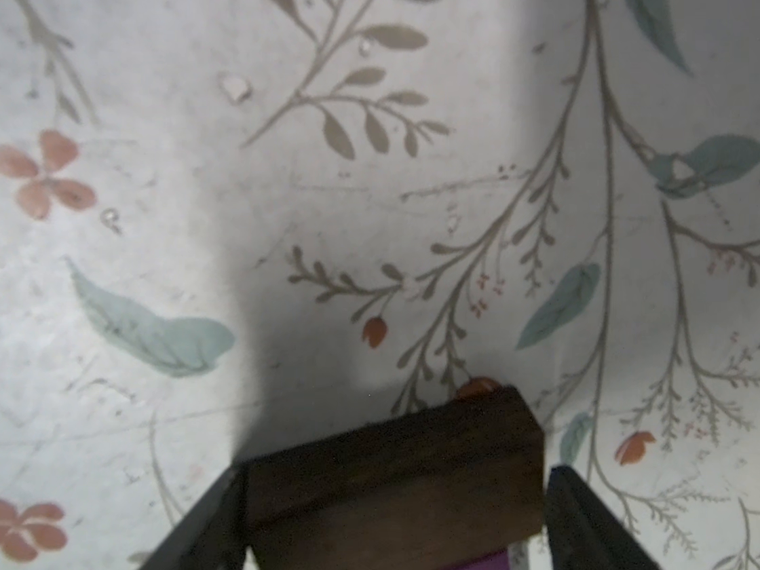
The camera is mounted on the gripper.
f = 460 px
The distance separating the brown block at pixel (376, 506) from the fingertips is 1.1 centimetres.
